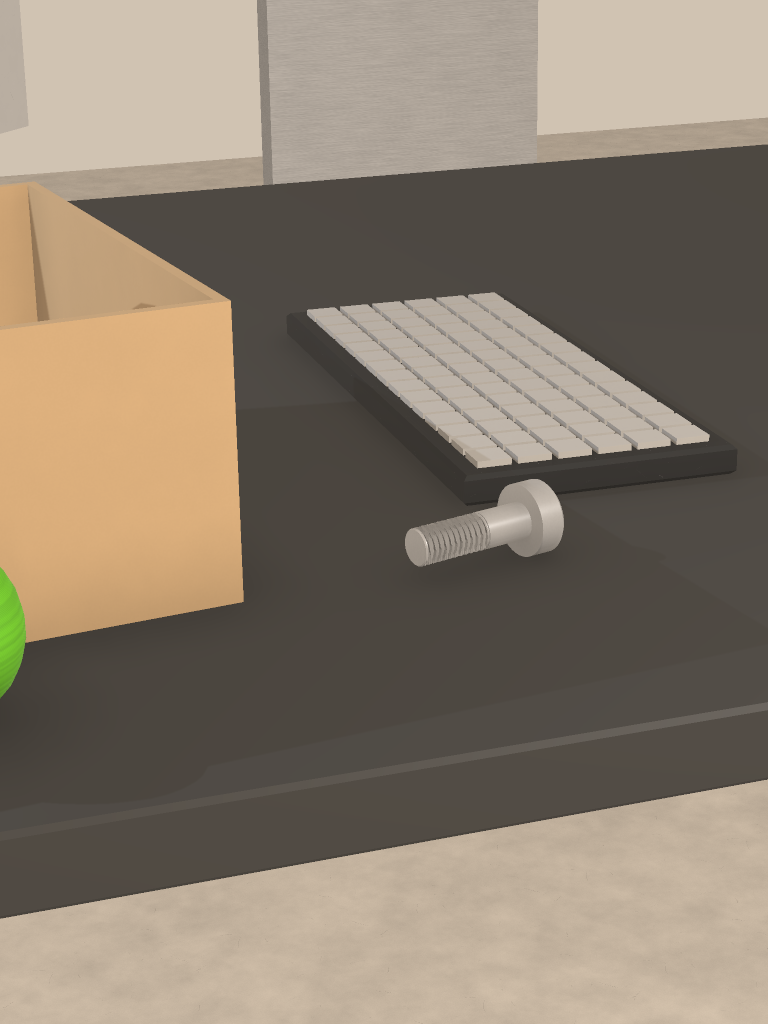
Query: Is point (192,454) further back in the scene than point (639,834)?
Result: No
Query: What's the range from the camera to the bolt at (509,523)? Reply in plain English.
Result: Along the camera's viewing axis, the bolt at (509,523) is 83.9 centimetres out.
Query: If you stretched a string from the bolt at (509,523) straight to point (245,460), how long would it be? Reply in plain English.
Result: distance from the bolt at (509,523) to point (245,460) is roughly 18.2 centimetres
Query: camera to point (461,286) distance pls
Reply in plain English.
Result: Relative to the camera, point (461,286) sits at a depth of 128.5 centimetres.
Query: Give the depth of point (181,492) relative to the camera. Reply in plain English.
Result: From the look of it, point (181,492) is 78.8 centimetres from the camera.
